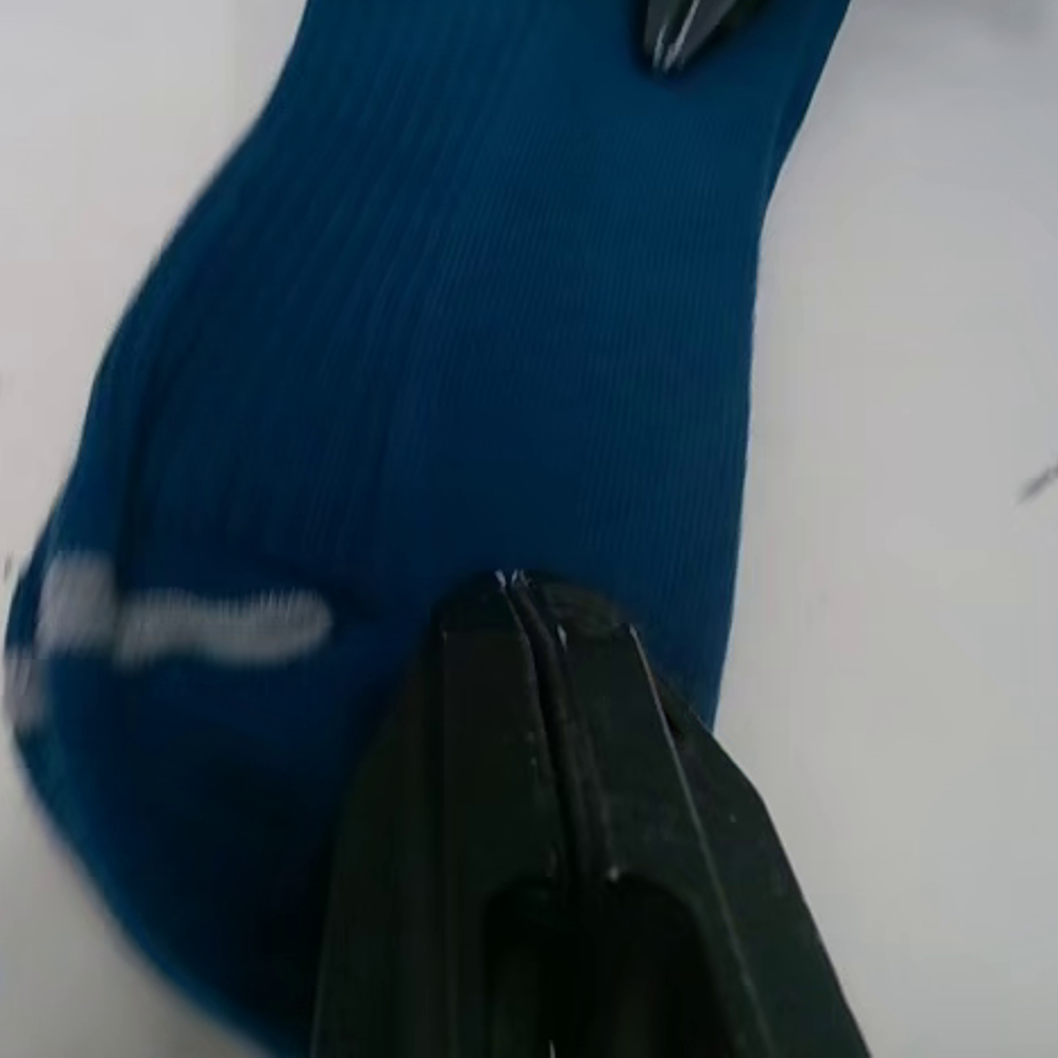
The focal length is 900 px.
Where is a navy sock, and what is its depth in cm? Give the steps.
Location: (438, 343)
Opposite edges: (86, 421), (736, 544)
Size in the image = √((736 - 86)² + (544 - 421)²) = 662 px
True size ≈ 7.7 cm
Depth = focal length × true size / size in the image = 900 × 7.7 / 662 = 10.5 cm
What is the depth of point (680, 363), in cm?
11.3
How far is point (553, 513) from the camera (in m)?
0.103
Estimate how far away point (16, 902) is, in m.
0.086
